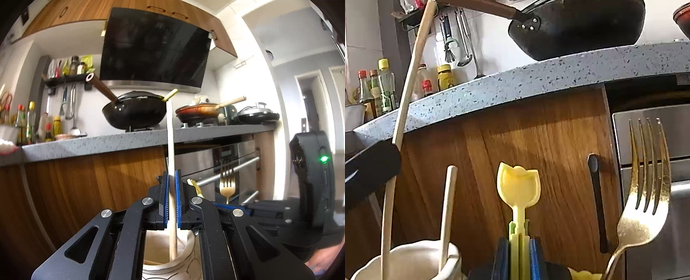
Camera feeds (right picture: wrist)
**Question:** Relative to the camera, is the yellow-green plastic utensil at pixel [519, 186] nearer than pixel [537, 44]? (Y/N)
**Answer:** Y.

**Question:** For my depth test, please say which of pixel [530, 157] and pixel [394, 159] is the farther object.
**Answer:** Pixel [530, 157].

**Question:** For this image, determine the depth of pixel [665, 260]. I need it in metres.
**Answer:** 0.328 m.

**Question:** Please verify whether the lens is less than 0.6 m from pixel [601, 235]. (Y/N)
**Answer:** Y.

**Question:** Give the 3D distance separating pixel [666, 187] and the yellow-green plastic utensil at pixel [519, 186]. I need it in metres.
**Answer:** 0.075 m.

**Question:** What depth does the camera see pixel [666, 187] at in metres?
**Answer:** 0.102 m.

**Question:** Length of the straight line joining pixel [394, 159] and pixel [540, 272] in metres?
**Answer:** 0.082 m.

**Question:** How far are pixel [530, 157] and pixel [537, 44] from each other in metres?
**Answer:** 0.311 m.

